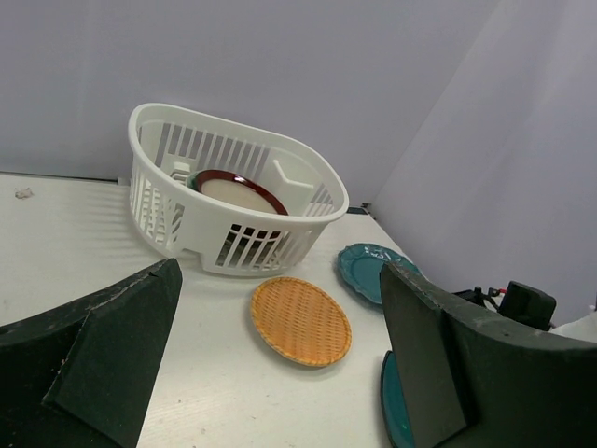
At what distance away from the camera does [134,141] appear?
552 mm

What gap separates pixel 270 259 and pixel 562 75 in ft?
2.317

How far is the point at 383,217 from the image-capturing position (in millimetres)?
1126

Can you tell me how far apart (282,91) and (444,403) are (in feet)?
2.549

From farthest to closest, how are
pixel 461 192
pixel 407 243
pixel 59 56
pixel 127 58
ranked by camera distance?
pixel 407 243 > pixel 461 192 > pixel 127 58 > pixel 59 56

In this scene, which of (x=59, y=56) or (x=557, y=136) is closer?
(x=59, y=56)

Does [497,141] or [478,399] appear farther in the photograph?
[497,141]

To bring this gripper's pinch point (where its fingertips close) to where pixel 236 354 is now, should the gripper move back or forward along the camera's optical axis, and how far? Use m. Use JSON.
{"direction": "forward", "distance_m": 0.371}

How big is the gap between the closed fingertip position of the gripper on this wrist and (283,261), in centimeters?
51.3

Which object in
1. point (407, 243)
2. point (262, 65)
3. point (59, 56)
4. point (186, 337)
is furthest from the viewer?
point (407, 243)

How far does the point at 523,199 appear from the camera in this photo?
79.8 centimetres

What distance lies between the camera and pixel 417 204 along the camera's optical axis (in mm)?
1028

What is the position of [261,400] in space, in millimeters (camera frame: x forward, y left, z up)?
(480, 39, -228)

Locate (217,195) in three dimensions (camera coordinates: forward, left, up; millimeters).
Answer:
(716, 143, 62)

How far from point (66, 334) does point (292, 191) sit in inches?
28.93

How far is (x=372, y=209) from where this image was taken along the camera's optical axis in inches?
46.05

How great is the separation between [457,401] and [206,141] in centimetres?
75.3

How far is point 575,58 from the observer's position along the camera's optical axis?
2.391 feet

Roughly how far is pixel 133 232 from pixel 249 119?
348 mm

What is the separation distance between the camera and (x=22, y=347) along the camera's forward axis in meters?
0.065

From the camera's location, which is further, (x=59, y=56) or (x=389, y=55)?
(x=389, y=55)

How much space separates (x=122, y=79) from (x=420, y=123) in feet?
2.493

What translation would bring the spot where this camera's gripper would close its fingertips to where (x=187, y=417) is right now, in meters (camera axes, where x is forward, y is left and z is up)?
(0.277, 0.116, -0.206)

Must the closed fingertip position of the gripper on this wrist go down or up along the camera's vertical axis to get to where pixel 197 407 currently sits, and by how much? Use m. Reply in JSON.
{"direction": "down", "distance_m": 0.200}

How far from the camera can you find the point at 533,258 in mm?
780

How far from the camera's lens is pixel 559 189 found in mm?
745

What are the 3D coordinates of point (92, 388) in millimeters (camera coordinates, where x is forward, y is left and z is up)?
(88, 48, -39)
